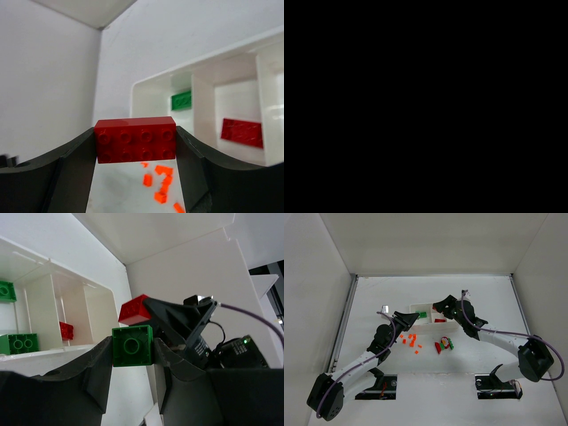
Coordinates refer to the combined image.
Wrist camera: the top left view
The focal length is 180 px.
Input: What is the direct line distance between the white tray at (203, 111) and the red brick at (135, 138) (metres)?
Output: 0.164
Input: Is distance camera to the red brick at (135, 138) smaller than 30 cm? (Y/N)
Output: Y.
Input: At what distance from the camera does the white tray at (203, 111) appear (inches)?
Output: 10.4
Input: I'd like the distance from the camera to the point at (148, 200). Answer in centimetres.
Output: 39.3
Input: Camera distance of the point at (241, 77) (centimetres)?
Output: 25.6
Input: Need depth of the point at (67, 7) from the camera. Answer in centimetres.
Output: 65.9
